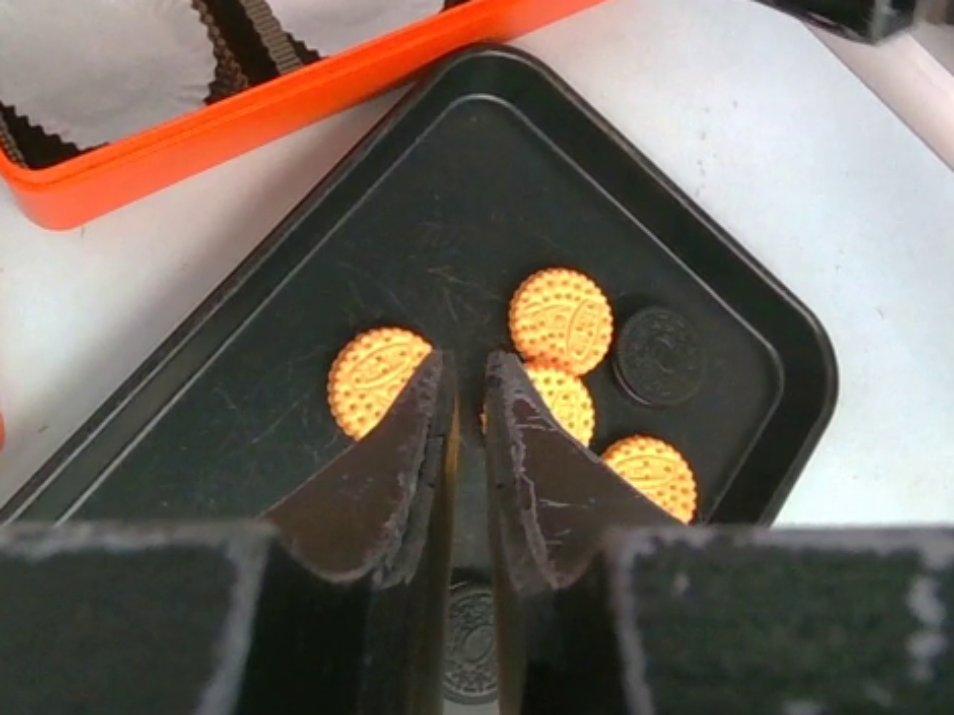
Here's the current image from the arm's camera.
[request] Say which is more distant from the camera: the orange cookie at x=561, y=311 or the orange box at x=72, y=189.
[reply] The orange cookie.
[request] Checking: how far is the black tray at x=490, y=189 from my camera right now?
[reply] 15.7 inches.
[request] How much jaw opening does the orange cookie at x=561, y=311 require?
[reply] 1.9 inches.
